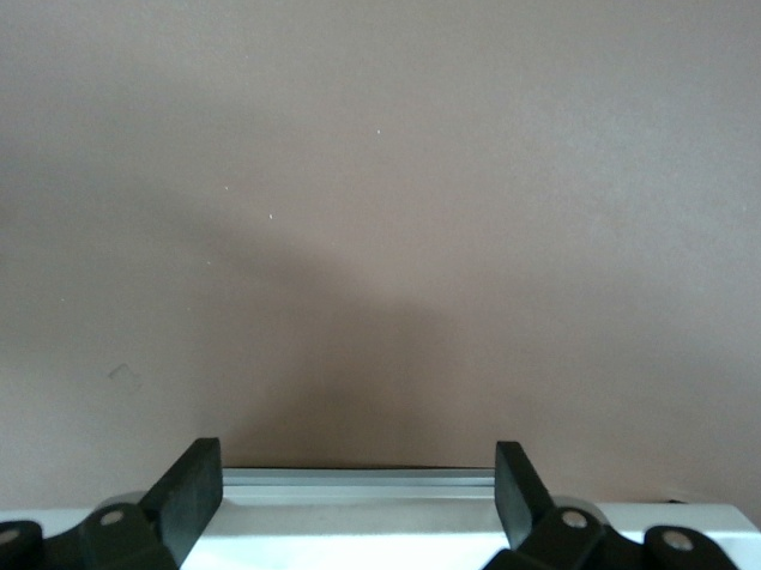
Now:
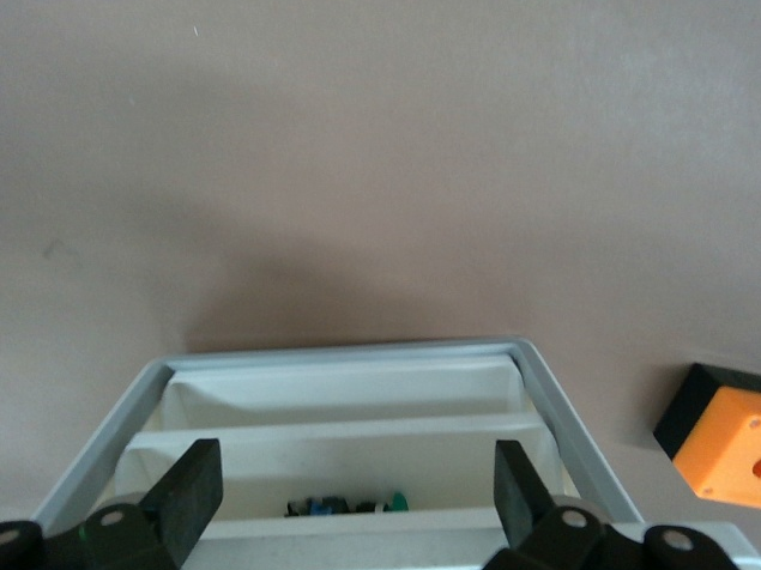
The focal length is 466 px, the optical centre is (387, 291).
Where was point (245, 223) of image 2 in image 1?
[290, 362]
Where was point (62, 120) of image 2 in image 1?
[148, 272]
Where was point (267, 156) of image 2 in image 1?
[317, 311]
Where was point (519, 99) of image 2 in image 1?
[530, 283]
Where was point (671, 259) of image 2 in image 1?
[652, 412]
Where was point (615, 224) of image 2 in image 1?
[605, 382]
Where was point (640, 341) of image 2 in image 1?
[624, 478]
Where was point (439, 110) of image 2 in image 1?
[464, 287]
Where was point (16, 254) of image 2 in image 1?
[85, 373]
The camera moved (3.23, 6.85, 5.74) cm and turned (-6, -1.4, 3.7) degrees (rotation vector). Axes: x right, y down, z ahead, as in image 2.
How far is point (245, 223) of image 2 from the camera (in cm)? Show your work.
Same point in image 1: (290, 362)
Lens distortion: small
Corrected for the turn = (290, 362) rotated by (6, 1.4, -3.7) degrees = (306, 318)
Shift in y = 318 - 223 = 95 px
Pixels from centre = 318 - 291 = 27 px
Depth = (focal length × move down - pixels from centre × move ahead) / shift = (466 × 6.85 - 27 × 5.74) / 95 = (3192.1 - 154.98) / 95 = 3037.12 / 95 = 32.0 cm
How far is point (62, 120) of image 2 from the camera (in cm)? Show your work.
Same point in image 1: (148, 272)
Lens distortion: small
Corrected for the turn = (148, 272) rotated by (6, 1.4, -3.7) degrees = (158, 238)
Shift in y = 238 - 120 = 118 px
Pixels from centre = 238 - 291 = -53 px
Depth = (focal length × move down - pixels from centre × move ahead) / shift = (466 × 6.85 - (-53) × 5.74) / 118 = (3192.1 - (-304.22)) / 118 = 3496.32 / 118 = 29.6 cm
